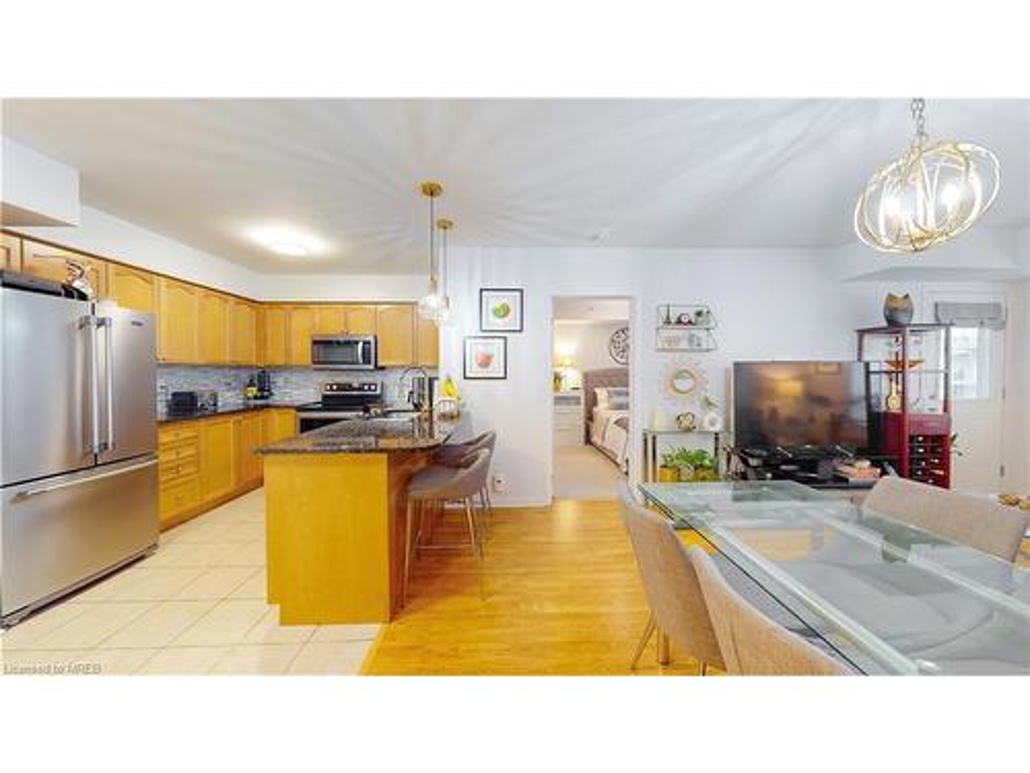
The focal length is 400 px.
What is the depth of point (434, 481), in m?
2.298
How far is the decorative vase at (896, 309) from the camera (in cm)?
355.1
